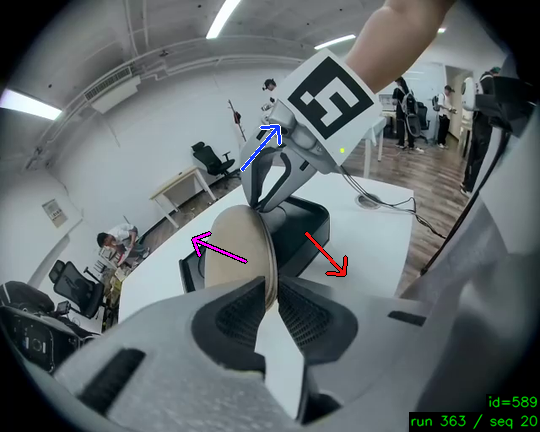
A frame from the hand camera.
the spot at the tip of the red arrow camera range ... 185 millimeters
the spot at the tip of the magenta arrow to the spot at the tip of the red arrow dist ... 428 millimeters
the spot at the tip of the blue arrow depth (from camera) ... 109 millimeters
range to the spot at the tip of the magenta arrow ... 383 millimeters
